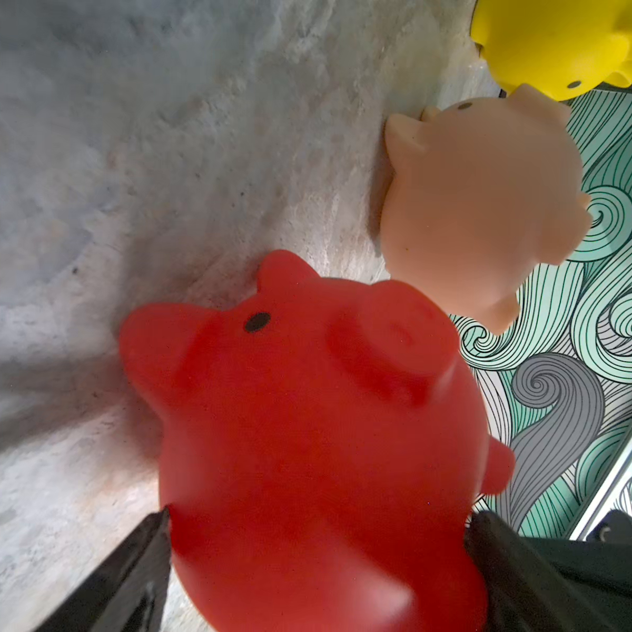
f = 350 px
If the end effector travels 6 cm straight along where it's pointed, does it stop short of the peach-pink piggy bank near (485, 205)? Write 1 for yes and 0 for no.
1

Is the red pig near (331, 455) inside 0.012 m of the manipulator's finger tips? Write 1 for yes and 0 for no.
0

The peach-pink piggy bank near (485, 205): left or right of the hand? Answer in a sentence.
In the photo, the peach-pink piggy bank near (485, 205) is found to the right of the gripper.

